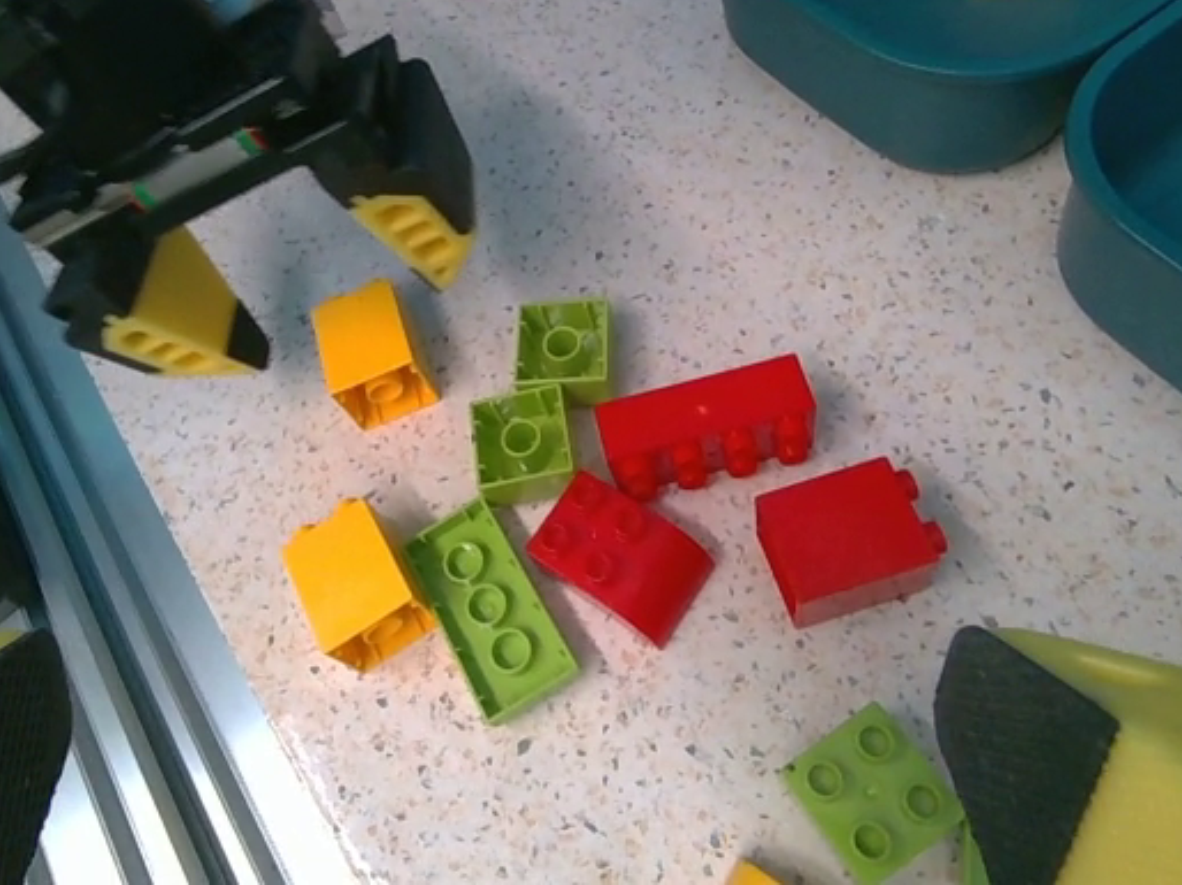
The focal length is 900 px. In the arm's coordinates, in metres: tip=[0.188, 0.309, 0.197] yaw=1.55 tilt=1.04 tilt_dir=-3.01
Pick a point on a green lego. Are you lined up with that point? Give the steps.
Green lego: pixel (513, 653)
Going straight down, the gripper lands at: (670, 817)
Gap right in the image ≈ -0.042 m
Gap up in the image ≈ 0.045 m
Image right, in the arm's axes = (cos(yaw), sin(yaw)) = (cos(1.55), sin(1.55)) = (0.021, 1.000)
Image up, in the arm's axes = (-sin(yaw), cos(yaw)) = (-1.000, 0.021)
Move = gap right × image right + gap up × image up = -0.042 × (0.021, 1.000) + 0.045 × (-1.000, 0.021) = (-0.046, -0.041) m
Goal = tip + move = (0.188, 0.309) + (-0.046, -0.041) = (0.142, 0.268) m
Length of the move = √((-0.046)² + (-0.041)²) = 0.062 m
Lined up (within 0.02 m)? 0.062 ≥ 0.02, so no
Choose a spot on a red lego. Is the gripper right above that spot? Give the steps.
Red lego: pixel (601, 541)
Going straight down, the gripper lands at: (670, 817)
Gap right in the image ≈ -0.012 m
Gap up in the image ≈ 0.074 m
Image right, in the arm's axes = (cos(yaw), sin(yaw)) = (cos(1.55), sin(1.55)) = (0.021, 1.000)
Image up, in the arm's axes = (-sin(yaw), cos(yaw)) = (-1.000, 0.021)
Move = gap right × image right + gap up × image up = -0.012 × (0.021, 1.000) + 0.074 × (-1.000, 0.021) = (-0.074, -0.010) m
Goal = tip + move = (0.188, 0.309) + (-0.074, -0.010) = (0.114, 0.299) m
Length of the move = √((-0.074)² + (-0.010)²) = 0.075 m
Lined up (within 0.02 m)? 0.075 ≥ 0.02, so no
